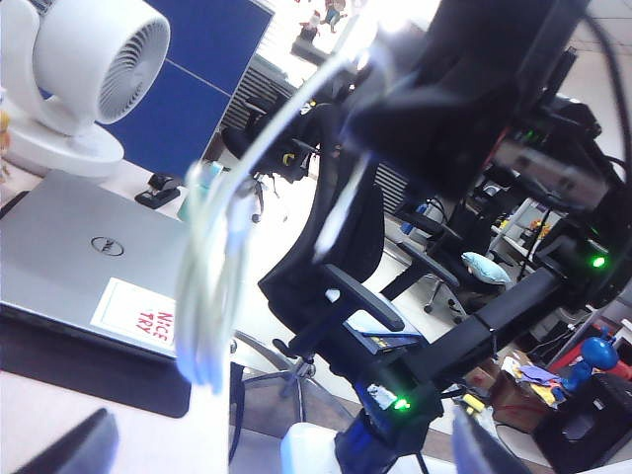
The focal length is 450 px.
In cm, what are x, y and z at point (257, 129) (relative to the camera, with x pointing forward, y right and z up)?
(294.8, -44.1, 71.5)

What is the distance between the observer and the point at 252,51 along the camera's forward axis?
2.249 m

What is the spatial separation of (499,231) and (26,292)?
335.3 centimetres

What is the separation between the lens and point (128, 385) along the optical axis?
44.1 centimetres

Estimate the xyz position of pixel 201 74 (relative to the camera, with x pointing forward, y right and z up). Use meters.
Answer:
(2.205, -0.600, 0.804)

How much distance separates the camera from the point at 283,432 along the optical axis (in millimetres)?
1526

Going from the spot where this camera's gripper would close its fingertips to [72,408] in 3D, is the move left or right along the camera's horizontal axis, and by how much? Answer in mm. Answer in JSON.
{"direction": "left", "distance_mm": 210}

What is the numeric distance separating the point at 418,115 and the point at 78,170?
25.35 inches

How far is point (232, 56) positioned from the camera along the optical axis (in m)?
2.225

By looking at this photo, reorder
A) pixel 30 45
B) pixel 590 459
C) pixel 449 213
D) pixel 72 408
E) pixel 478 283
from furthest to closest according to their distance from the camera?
pixel 449 213
pixel 478 283
pixel 590 459
pixel 30 45
pixel 72 408

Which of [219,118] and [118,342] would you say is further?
[219,118]

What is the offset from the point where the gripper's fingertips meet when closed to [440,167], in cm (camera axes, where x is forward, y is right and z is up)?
(11.0, 6.2, 7.0)

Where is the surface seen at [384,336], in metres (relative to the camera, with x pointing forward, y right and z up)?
(1.312, 0.176, -0.286)

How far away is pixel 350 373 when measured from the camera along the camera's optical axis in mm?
1305

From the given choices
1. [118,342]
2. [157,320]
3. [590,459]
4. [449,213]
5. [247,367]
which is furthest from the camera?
[449,213]

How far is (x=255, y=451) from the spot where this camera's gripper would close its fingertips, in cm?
145.6

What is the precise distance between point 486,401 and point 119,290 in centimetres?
224.6

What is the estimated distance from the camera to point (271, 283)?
1377mm

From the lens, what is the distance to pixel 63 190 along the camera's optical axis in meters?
0.630

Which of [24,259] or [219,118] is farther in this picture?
[219,118]

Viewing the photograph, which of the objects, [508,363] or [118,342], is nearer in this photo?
[118,342]

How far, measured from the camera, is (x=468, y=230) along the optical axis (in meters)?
3.362

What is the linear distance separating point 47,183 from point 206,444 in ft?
1.405

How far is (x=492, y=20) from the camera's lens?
230 millimetres

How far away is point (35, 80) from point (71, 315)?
371mm

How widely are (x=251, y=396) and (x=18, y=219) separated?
47.72 inches

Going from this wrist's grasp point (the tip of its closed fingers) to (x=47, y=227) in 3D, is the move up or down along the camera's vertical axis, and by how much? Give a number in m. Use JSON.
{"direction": "up", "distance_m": 0.051}
